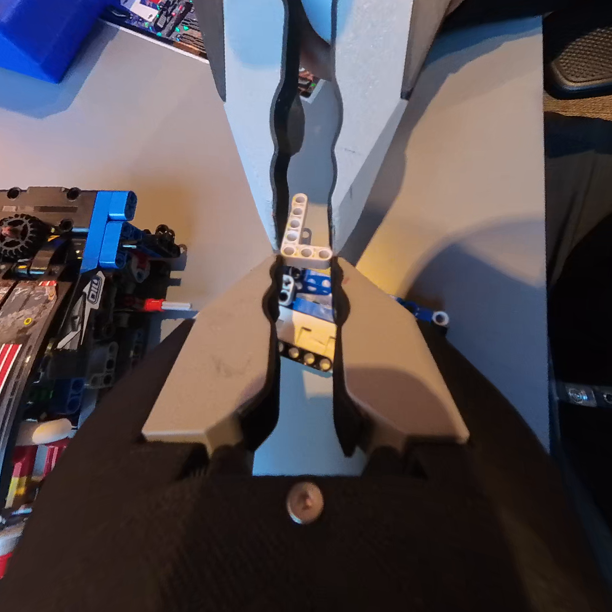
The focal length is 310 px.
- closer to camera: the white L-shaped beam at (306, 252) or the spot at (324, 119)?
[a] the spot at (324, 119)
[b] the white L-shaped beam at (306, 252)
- b
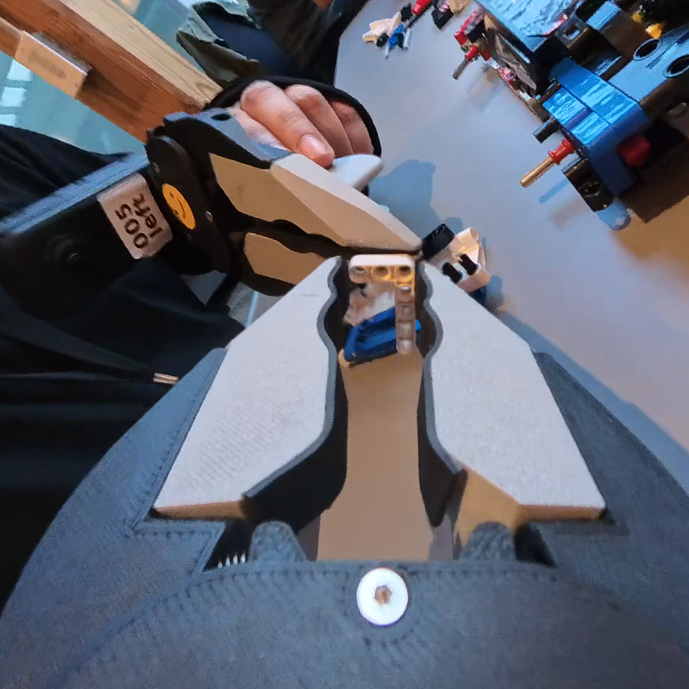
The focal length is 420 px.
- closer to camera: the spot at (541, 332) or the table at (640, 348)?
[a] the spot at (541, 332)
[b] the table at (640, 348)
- b
